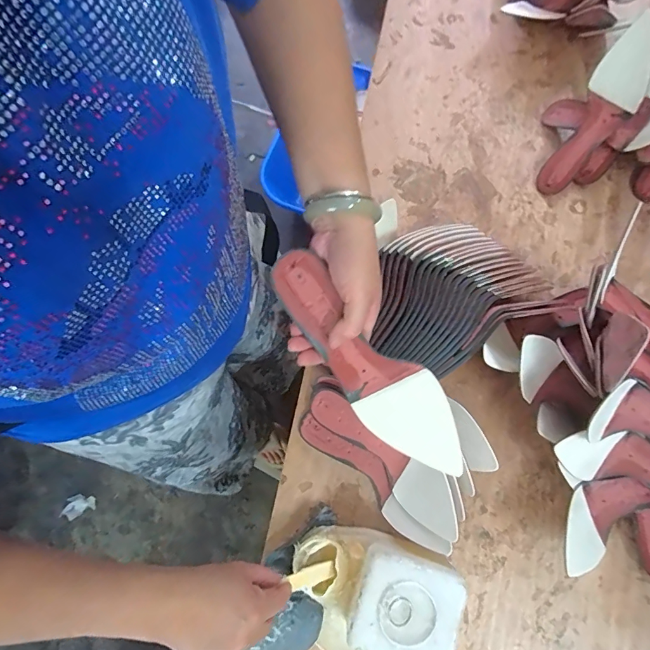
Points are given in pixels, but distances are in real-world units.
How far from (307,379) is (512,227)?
1.419 feet

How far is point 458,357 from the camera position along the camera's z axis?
563 mm

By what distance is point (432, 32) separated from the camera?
84.2 cm

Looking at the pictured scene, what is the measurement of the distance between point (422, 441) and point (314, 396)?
239mm

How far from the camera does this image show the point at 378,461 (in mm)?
563

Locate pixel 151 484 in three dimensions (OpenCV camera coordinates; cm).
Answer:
(-53.5, 50.5, 130.7)

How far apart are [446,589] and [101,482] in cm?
124.4

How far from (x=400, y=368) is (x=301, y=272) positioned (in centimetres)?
13.7

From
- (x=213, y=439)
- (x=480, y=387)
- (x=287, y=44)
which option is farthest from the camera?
(x=213, y=439)

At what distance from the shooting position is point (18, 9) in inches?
7.03

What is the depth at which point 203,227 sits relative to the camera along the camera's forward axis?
285mm

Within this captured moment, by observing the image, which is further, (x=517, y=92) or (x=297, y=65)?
(x=517, y=92)

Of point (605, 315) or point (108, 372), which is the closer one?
point (108, 372)

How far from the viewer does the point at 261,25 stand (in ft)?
1.19

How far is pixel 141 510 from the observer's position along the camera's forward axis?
1278 mm

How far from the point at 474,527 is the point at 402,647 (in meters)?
0.20

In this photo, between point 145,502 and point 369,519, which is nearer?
point 369,519

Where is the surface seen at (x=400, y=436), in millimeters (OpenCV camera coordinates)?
(79, 116, 409)

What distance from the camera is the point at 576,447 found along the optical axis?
18.71 inches

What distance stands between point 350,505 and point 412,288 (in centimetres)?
32.1

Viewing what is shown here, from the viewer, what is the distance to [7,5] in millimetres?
176

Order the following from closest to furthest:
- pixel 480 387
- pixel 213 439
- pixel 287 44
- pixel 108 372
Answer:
pixel 108 372
pixel 287 44
pixel 480 387
pixel 213 439

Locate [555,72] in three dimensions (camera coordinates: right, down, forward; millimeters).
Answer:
(443, -477, 796)
